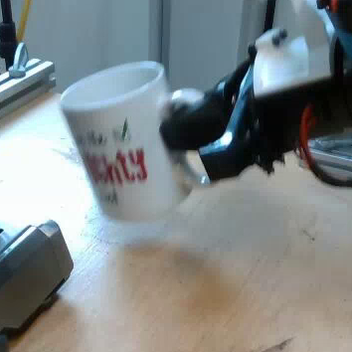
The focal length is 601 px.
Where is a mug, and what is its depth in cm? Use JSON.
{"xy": [123, 145], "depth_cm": 42.2}
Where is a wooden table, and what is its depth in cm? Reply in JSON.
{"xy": [267, 309], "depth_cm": 44.4}
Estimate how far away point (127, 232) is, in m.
0.513
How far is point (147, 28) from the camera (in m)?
1.334
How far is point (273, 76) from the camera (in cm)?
35.9
